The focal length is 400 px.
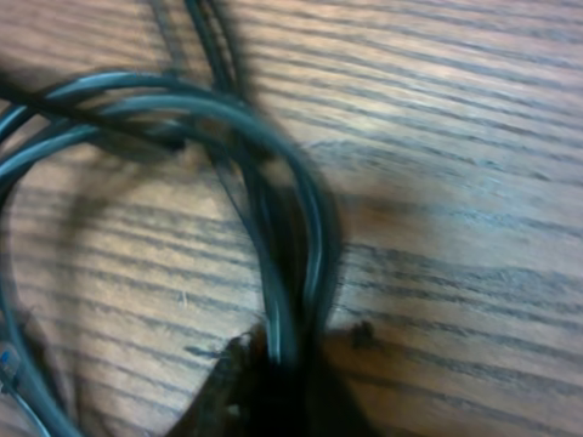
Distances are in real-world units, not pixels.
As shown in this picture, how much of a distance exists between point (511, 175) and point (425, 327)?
0.04 m

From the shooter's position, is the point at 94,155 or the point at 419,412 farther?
the point at 94,155

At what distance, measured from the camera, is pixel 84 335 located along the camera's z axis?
11.4cm

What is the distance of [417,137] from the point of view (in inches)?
3.90

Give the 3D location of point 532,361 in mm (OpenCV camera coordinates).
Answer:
(55, 32, 90)

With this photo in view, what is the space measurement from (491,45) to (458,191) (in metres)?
0.04

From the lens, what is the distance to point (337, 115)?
0.340 ft

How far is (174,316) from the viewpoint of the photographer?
10.9 centimetres

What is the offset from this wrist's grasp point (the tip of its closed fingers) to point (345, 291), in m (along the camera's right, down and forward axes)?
(0.015, -0.016, 0.005)

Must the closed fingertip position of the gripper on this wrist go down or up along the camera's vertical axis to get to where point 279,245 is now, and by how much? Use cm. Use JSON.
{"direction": "up", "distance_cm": 2.7}

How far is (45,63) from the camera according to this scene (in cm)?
12.5

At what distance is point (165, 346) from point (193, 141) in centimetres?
5.8

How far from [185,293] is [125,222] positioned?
28mm

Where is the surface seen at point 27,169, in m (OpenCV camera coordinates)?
(-0.083, -0.015, 0.122)

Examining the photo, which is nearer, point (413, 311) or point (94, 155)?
point (413, 311)

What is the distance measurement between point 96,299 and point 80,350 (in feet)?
0.05

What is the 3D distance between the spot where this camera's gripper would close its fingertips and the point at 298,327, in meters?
0.009

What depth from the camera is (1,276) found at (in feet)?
0.40

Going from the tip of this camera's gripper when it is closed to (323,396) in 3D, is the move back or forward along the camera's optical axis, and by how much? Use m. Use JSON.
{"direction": "back", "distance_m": 0.029}

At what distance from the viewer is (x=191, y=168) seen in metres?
0.11

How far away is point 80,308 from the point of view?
0.12 metres

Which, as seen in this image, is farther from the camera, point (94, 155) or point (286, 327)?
point (94, 155)

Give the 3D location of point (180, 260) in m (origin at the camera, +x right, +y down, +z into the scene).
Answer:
(-0.031, 0.012, 0.110)

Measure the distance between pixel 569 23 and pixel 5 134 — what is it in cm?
16.2

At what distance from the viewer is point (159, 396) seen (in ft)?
0.35
